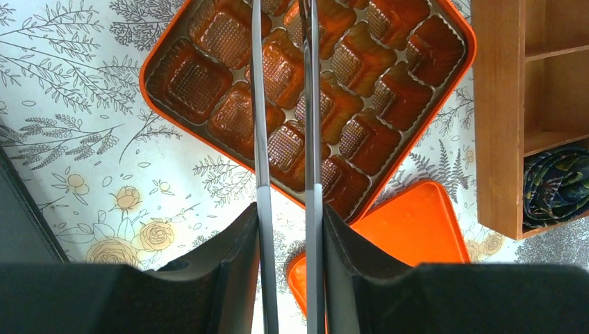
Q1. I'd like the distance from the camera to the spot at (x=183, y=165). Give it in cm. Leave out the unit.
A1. 24.4

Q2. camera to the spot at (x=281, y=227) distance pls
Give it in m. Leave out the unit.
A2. 0.278

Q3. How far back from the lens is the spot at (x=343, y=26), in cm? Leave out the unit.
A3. 22.3

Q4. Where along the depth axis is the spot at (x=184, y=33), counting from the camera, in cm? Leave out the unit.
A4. 18.2

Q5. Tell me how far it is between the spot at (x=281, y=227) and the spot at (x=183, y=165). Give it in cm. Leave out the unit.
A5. 10.3

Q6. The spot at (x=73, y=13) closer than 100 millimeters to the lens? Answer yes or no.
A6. no

